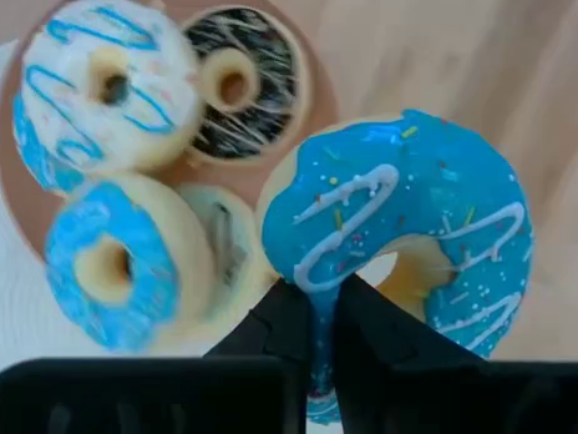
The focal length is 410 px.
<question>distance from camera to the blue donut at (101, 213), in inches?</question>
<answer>6.8 in</answer>
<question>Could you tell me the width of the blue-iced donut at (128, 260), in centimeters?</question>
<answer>7.6 cm</answer>
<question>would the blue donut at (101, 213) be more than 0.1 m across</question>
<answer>no</answer>
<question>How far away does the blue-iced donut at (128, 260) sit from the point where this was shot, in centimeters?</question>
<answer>18.2 cm</answer>
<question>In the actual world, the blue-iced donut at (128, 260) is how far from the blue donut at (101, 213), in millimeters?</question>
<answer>24 mm</answer>
